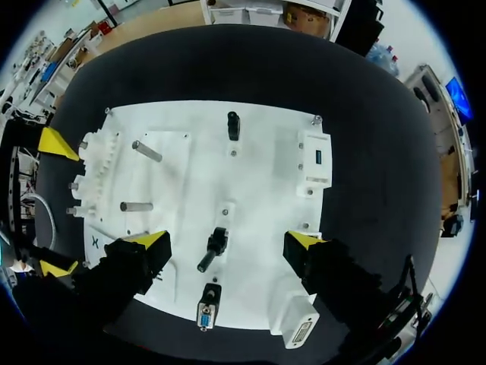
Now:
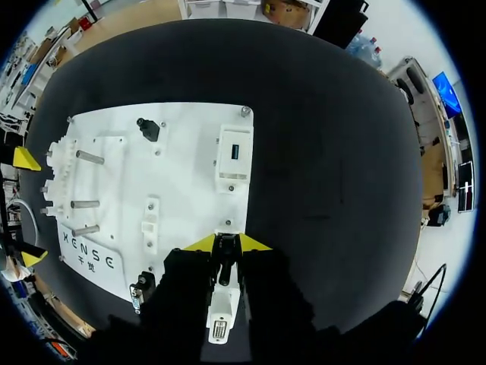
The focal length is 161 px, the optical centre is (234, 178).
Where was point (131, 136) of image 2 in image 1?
[199, 133]
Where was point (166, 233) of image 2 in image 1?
[240, 239]
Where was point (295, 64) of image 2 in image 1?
[344, 78]
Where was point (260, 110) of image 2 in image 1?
[325, 120]
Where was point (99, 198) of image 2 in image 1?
[153, 200]
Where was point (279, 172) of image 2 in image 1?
[343, 178]
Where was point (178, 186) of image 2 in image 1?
[257, 189]
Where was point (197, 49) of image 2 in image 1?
[255, 54]
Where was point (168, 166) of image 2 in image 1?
[246, 169]
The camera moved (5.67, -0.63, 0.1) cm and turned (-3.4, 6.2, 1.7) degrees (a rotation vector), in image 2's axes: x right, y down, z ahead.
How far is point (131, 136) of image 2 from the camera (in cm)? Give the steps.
Same point in image 1: (199, 133)
Lens distortion: too large to triangulate
Estimated depth ≈ 14.6 cm
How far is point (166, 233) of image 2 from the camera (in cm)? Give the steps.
Same point in image 1: (240, 239)
Lens distortion: too large to triangulate
Estimated depth ≈ 13.7 cm
